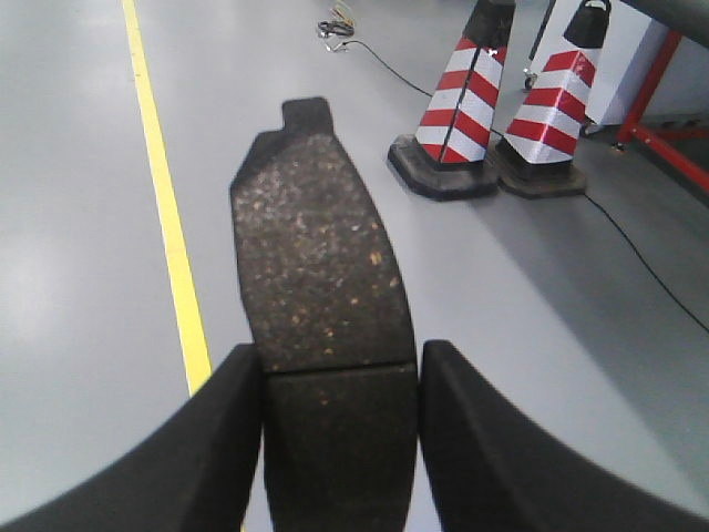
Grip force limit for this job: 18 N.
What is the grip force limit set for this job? 18 N
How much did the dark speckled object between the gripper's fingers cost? I can't tell its price from the photo.
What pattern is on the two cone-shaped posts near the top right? red and white stripes
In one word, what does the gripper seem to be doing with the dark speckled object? holding
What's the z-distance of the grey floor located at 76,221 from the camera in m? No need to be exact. 1.5 meters
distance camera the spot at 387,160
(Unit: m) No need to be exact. 2.0 meters
